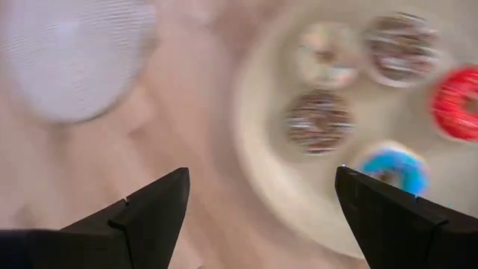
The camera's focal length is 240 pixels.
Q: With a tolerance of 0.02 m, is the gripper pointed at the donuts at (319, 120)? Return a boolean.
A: False
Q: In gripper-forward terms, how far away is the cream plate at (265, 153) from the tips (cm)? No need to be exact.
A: That'd be 9 cm.
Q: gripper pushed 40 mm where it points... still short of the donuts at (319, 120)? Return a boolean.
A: True
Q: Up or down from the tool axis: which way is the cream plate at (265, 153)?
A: It's down.
